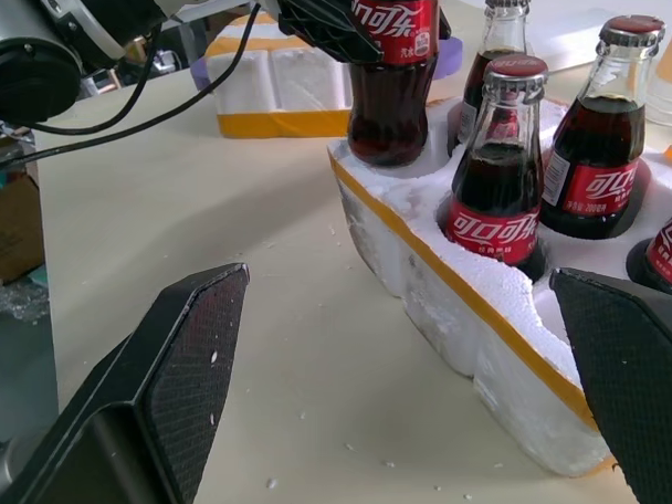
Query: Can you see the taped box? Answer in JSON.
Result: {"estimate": true}
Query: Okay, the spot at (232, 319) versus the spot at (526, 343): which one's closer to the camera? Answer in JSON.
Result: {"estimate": "spot at (232, 319)"}
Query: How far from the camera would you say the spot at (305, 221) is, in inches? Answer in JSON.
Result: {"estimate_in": 16.6}
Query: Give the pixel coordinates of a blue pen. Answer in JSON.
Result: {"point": null}
